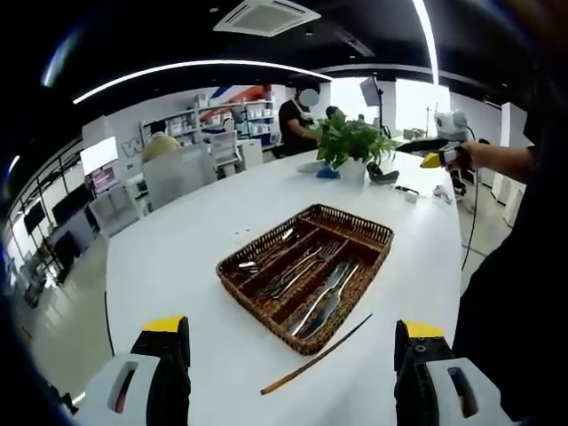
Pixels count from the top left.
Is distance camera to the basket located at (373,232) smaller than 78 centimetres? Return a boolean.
true

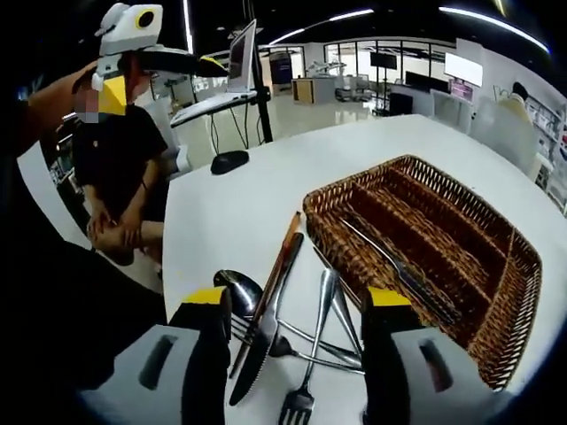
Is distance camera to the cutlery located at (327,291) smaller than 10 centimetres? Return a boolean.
false

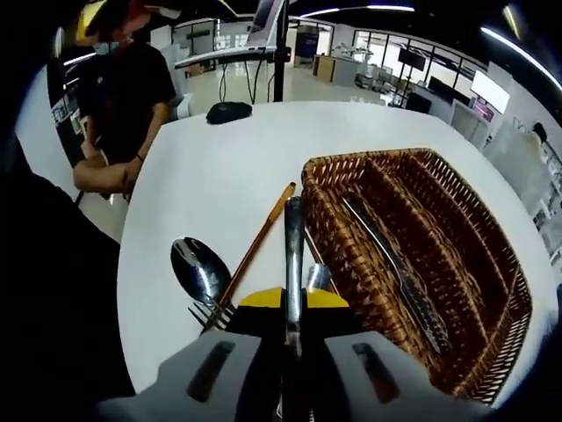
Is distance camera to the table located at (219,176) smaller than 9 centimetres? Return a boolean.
false

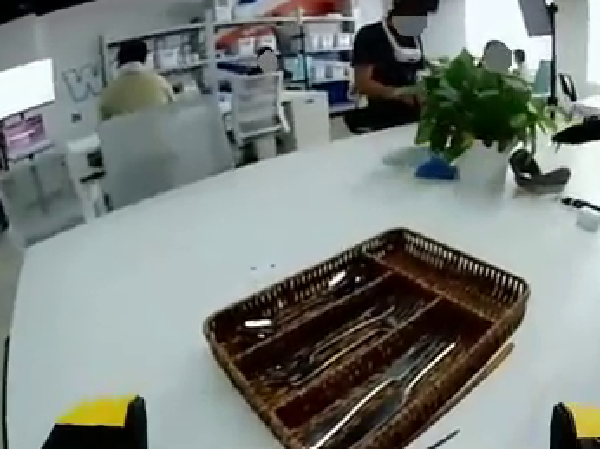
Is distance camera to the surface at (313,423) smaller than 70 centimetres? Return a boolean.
true

